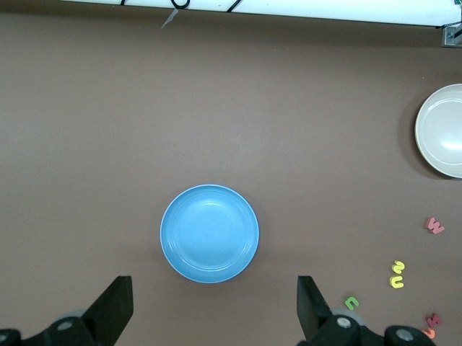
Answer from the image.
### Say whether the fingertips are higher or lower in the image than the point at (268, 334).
The fingertips are higher in the image.

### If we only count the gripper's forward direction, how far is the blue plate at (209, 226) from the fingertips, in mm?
408 mm ahead.

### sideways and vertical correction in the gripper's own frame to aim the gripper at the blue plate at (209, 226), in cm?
It's 4 cm to the left and 8 cm down in the gripper's frame.

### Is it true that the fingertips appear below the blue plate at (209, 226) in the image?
Yes.

